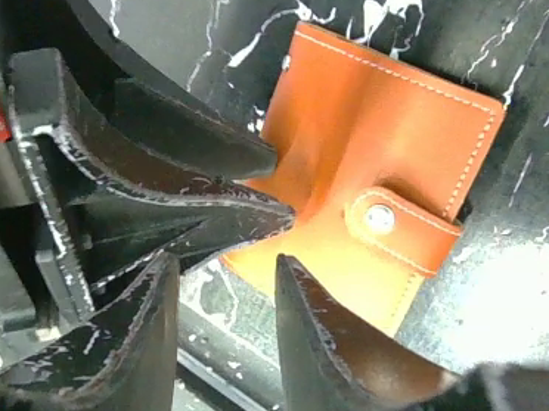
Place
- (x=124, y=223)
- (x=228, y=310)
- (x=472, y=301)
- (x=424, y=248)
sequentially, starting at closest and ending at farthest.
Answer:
(x=124, y=223), (x=424, y=248), (x=472, y=301), (x=228, y=310)

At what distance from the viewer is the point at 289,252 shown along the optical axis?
23.2 centimetres

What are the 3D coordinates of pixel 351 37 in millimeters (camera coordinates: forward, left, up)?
(216, -29, 63)

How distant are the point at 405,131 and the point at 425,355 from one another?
9.1cm

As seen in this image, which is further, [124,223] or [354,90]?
[354,90]

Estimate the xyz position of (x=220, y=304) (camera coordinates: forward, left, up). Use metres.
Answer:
(0.274, 0.026, -0.047)

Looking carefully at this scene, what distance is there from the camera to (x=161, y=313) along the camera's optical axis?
0.335ft

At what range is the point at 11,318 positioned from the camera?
0.170 m

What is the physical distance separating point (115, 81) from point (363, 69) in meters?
0.085

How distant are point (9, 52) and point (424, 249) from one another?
0.141m

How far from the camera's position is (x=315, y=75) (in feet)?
0.695

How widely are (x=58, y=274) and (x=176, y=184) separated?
41 mm

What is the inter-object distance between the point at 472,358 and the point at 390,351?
154mm

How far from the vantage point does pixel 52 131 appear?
11.3 centimetres

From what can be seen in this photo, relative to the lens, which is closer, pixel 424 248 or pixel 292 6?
pixel 424 248

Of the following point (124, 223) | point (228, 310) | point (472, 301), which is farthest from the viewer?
point (228, 310)

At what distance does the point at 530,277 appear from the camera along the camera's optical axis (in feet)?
0.680

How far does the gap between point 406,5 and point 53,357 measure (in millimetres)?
173

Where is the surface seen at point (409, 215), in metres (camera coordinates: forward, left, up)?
(0.198, -0.045, -0.003)

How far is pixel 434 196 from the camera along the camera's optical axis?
0.651ft

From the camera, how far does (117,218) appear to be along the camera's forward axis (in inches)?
6.73

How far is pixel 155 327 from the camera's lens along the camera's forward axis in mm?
99

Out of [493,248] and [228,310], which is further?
[228,310]
